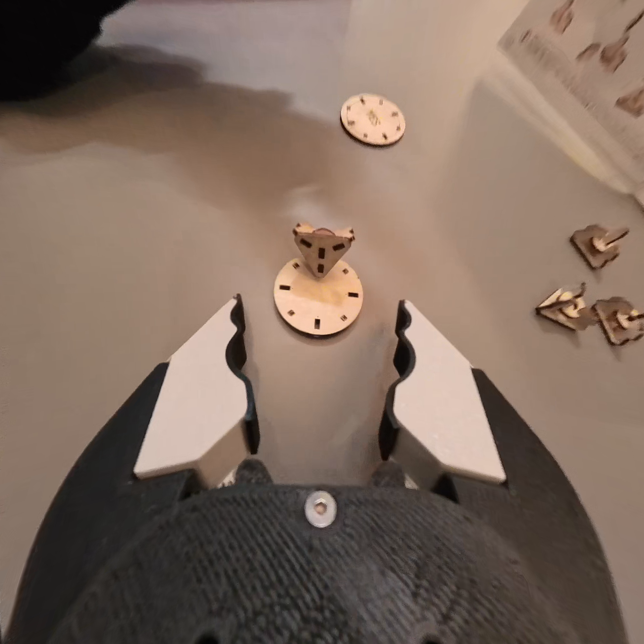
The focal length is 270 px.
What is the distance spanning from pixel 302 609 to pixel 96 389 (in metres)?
0.145

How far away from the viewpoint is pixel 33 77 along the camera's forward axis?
7.04 inches

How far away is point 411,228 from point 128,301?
0.183 metres

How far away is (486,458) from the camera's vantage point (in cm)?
6.2

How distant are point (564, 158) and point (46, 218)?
0.388 metres

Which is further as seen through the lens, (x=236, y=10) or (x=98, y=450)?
(x=236, y=10)

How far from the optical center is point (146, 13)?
0.730ft

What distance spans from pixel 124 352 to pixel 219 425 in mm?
106

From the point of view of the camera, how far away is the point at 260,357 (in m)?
0.149

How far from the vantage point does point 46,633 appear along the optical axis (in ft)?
0.130

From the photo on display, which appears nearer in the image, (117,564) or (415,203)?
(117,564)

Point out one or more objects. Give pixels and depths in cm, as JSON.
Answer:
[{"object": "grey table", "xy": [139, 244], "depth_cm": 16.0}, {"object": "round slotted wooden disc", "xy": [318, 303], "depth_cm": 15.9}]

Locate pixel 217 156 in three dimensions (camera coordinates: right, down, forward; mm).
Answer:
(-72, -115, 188)

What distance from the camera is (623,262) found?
0.674ft

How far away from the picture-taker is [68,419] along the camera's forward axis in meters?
0.129

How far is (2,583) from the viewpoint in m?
0.109

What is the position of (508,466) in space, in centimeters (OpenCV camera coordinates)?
(4.2, 3.2, 6.1)

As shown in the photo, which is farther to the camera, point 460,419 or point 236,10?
point 236,10
